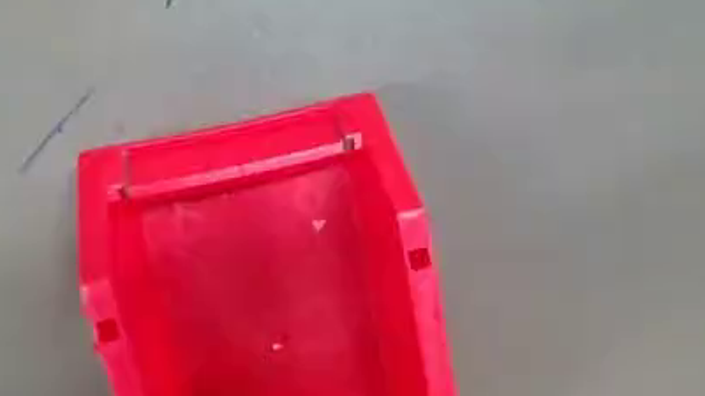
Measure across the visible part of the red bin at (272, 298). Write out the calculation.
Real size ≈ 10.7 cm
Edge pixels: (111, 381), (443, 328)
Size in pixels = √((443 − 111)² + (381 − 328)²) = 336 px
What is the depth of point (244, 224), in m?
0.266
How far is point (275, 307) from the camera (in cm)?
27.5
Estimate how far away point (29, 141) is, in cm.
26.3
